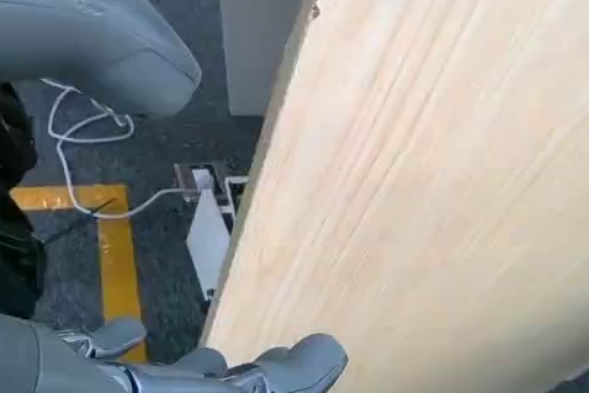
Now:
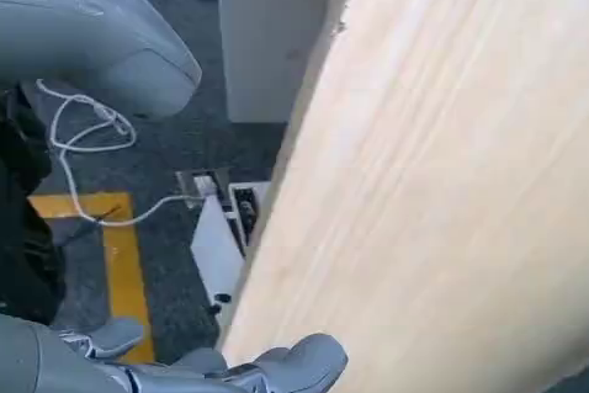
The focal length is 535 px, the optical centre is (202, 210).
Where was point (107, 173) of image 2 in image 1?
[104, 164]
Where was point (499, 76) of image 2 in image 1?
[490, 68]
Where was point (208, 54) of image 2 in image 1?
[210, 46]
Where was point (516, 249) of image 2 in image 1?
[512, 249]
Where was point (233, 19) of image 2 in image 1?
[234, 12]
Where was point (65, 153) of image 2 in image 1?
[62, 144]
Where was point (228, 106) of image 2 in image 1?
[229, 98]
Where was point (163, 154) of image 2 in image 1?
[161, 146]
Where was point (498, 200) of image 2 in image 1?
[491, 198]
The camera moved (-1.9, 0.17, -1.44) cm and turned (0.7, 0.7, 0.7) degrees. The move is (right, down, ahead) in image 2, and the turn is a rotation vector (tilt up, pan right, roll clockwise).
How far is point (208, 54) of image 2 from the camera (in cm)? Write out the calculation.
In image 1: (210, 46)
Lens distortion: small
Corrected for the turn = (210, 46) rotated by (-0.7, -0.7, -0.7) degrees = (201, 53)
Parallax in x = 201 - 208 = -7 px, too small to triangulate
Estimated depth: about 147.6 cm
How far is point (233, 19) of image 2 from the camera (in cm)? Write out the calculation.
In image 1: (234, 12)
Lens distortion: small
Corrected for the turn = (234, 12) rotated by (-0.7, -0.7, -0.7) degrees = (225, 19)
Parallax in x = 225 - 233 = -8 px, too small to triangulate
Estimated depth: about 110.1 cm
